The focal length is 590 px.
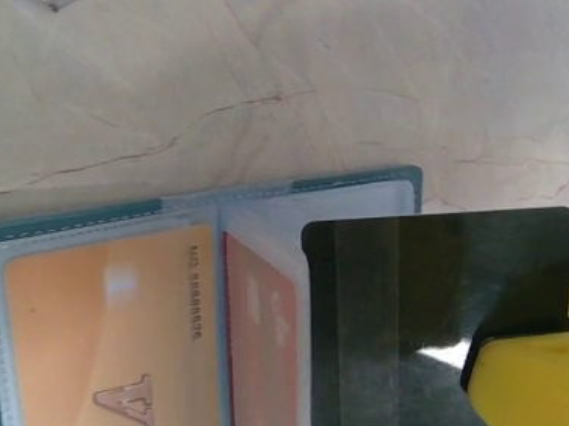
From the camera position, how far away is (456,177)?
230mm

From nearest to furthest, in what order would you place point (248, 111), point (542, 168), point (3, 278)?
point (3, 278)
point (248, 111)
point (542, 168)

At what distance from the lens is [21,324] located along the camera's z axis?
0.403 ft

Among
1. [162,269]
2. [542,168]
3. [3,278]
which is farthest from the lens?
[542,168]

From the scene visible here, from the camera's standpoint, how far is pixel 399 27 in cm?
19.9

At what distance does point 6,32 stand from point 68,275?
52 mm

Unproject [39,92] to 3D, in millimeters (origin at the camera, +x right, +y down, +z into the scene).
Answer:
(-53, -26, 128)

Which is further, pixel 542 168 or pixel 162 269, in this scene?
pixel 542 168

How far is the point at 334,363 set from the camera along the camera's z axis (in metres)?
0.128

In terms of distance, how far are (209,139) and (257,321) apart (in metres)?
0.050

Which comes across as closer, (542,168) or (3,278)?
(3,278)

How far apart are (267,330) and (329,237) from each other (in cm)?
2.8

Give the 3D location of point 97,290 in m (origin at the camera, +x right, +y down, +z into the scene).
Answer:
(-0.043, 0.018, 0.133)

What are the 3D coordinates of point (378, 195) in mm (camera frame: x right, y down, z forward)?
(31, -5, 199)

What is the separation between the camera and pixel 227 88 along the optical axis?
0.159m

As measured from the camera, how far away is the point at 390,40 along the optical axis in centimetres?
19.7

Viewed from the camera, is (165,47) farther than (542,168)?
No

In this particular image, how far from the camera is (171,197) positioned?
0.152m

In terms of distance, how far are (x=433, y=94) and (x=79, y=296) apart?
14.3cm

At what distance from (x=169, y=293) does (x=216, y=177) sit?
0.035 m

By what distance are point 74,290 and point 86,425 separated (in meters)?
0.032

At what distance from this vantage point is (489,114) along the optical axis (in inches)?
9.39

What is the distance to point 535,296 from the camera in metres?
0.125
